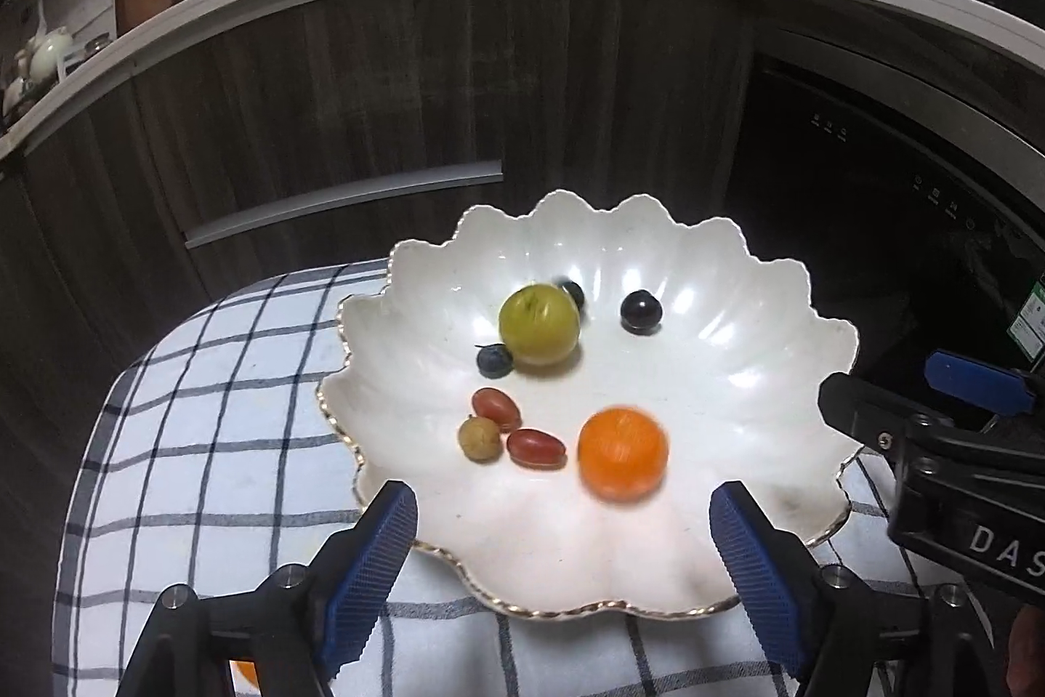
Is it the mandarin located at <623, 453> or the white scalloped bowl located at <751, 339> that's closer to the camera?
the mandarin
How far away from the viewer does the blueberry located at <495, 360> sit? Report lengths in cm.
about 26.6 cm
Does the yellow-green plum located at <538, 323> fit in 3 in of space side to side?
yes
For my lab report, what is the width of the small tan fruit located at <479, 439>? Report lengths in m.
about 0.023 m
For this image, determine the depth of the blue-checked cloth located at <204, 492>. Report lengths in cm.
about 20.5 cm
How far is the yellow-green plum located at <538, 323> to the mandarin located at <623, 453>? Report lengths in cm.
about 8.9 cm
